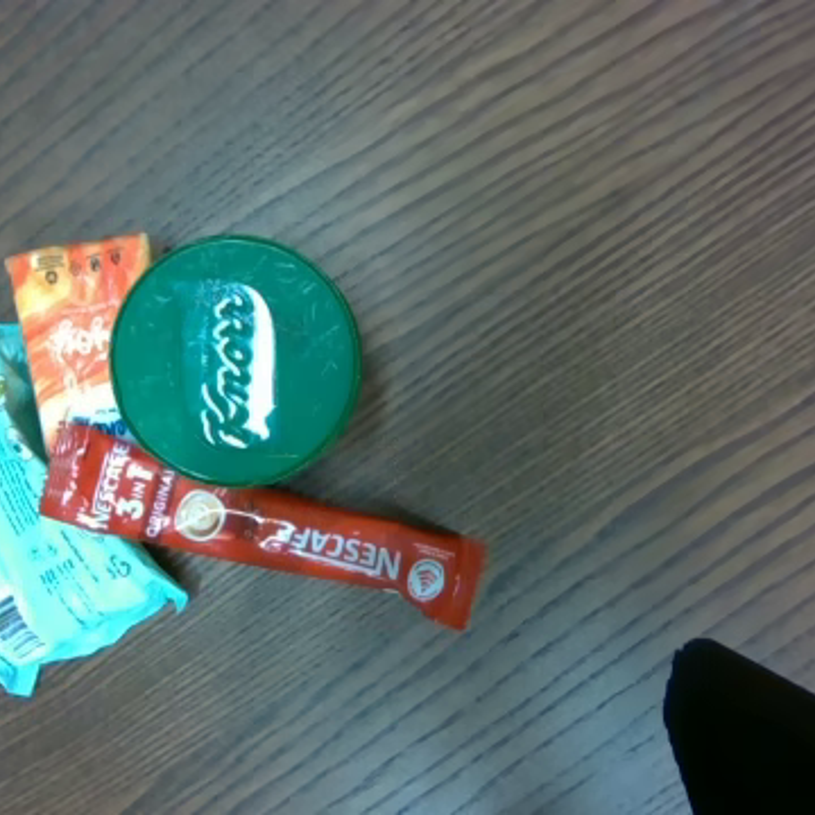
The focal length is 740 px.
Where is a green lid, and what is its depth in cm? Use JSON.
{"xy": [238, 342], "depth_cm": 19.0}
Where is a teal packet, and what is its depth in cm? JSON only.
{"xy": [50, 587], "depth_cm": 26.0}
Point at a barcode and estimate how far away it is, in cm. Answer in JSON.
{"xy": [21, 644], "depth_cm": 26.5}
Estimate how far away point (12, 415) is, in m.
0.253
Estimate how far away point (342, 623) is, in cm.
27.9
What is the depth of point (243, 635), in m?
0.281
